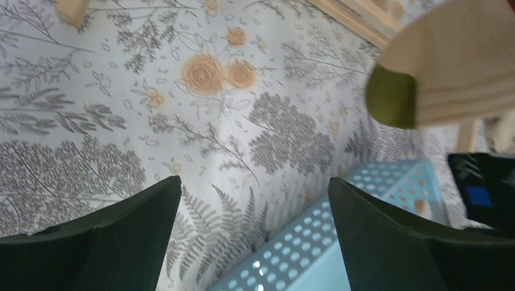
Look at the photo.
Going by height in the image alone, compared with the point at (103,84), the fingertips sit lower.
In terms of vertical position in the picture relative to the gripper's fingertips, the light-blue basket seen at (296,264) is further down.
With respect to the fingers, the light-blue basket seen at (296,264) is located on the right.
